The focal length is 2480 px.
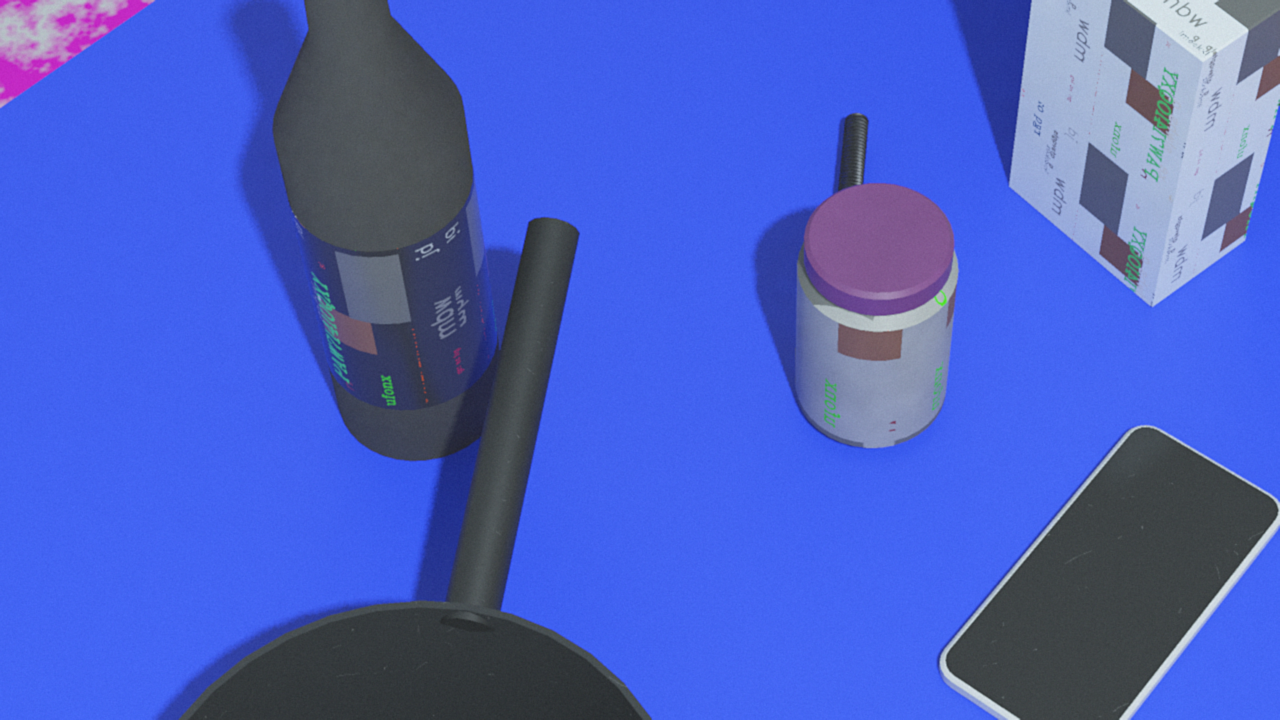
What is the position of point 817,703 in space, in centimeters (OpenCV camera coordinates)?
(7.3, 14.2, 102.7)

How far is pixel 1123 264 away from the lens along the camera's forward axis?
3.737 feet

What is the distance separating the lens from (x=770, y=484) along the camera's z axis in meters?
1.092

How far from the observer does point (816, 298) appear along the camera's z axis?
3.388 ft

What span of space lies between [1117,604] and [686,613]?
181mm

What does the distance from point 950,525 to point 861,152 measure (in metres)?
0.203

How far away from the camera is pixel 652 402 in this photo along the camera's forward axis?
44.10 inches

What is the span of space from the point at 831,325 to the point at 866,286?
28 millimetres

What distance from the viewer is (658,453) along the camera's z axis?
43.45 inches

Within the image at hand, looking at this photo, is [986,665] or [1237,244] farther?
[1237,244]

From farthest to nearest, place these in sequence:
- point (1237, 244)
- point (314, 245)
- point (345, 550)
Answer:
point (1237, 244) → point (345, 550) → point (314, 245)

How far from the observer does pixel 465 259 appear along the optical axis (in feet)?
3.344

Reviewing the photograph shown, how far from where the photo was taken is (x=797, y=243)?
3.840 feet

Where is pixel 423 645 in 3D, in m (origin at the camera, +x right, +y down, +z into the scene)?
(-0.083, 0.109, 0.950)

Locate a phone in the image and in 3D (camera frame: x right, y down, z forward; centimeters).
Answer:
(1113, 586), at (19.9, 9.5, 104.5)

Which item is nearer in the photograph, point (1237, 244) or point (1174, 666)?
point (1174, 666)

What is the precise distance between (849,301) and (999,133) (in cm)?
22.5

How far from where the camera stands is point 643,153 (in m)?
1.207
